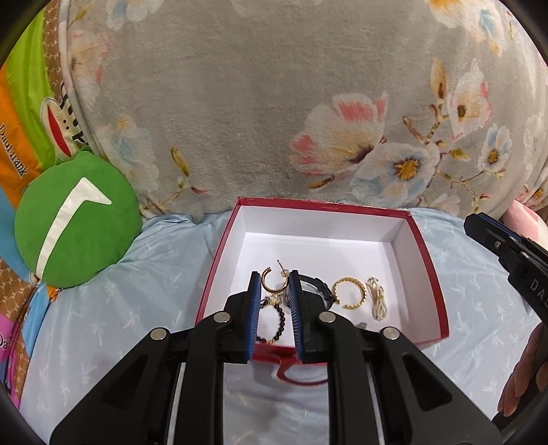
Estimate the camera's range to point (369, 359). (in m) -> about 0.062 m
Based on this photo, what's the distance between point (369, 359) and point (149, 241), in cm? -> about 48.2 cm
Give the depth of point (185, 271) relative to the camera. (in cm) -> about 36.4 cm
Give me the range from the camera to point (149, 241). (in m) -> about 0.422 m
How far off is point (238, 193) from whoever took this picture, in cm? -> about 45.0 cm
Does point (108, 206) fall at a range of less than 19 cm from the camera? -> no
